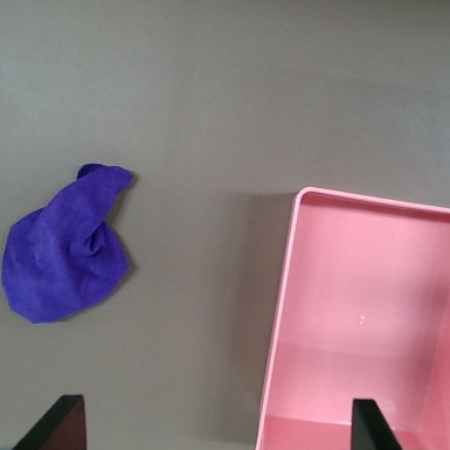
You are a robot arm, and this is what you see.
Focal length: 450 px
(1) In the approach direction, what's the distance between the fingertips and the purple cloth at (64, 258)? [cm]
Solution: 36.8cm
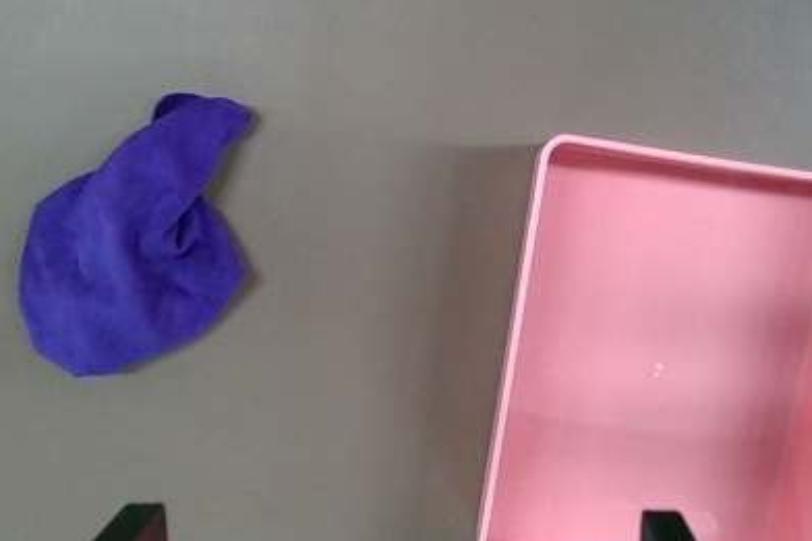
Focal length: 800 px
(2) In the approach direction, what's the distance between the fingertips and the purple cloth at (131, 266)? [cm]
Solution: 36.8cm
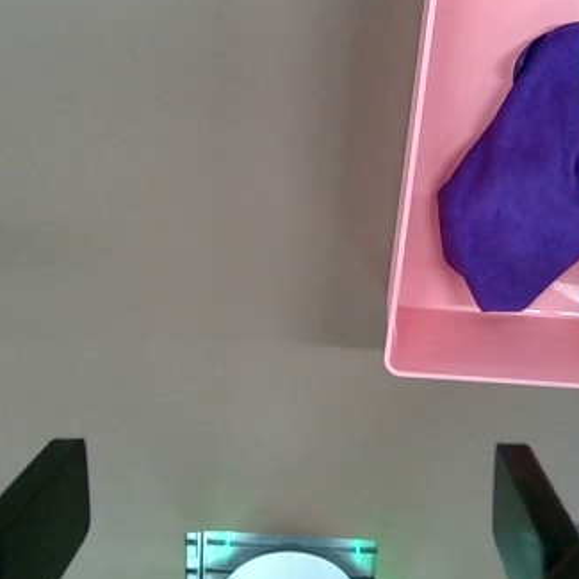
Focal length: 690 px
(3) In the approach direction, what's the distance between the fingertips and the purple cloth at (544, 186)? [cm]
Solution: 39.7cm
